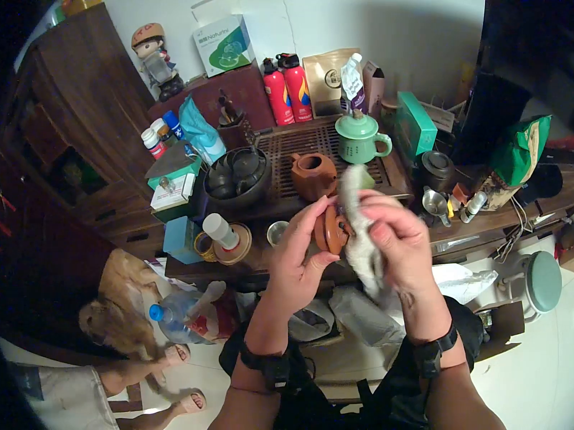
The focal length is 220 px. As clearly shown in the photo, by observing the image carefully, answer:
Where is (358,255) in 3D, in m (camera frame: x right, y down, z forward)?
(0.078, 0.044, 0.231)

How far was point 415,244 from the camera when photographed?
0.20 m

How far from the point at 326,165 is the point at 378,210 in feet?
0.84

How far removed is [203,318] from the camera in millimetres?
577

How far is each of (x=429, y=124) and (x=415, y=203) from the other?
197mm

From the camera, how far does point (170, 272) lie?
594 millimetres

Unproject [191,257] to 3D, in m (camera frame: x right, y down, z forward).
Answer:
(-0.250, 0.107, 0.532)

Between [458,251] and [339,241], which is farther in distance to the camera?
[458,251]

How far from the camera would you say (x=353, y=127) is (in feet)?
1.41

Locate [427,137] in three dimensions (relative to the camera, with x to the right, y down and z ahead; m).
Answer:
(0.308, -0.179, 0.401)

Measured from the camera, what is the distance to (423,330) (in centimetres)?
22.2

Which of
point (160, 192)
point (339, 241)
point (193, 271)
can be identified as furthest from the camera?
point (193, 271)

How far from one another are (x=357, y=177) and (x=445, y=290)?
0.51 meters

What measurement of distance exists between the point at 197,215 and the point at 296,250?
422mm

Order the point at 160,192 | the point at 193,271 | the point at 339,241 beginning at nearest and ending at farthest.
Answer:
1. the point at 339,241
2. the point at 160,192
3. the point at 193,271

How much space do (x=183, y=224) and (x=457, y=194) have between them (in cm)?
70.1

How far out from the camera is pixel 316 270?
23.7 cm

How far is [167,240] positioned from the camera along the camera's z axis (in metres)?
0.51

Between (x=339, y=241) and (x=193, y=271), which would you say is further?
(x=193, y=271)

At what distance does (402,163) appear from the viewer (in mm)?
563

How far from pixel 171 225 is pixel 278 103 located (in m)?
0.48

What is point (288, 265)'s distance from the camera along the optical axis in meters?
0.23
